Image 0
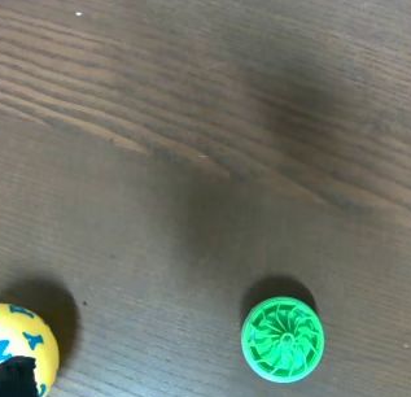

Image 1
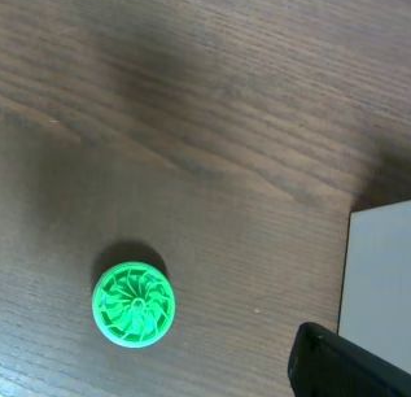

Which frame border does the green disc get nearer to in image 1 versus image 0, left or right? left
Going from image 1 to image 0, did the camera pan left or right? left
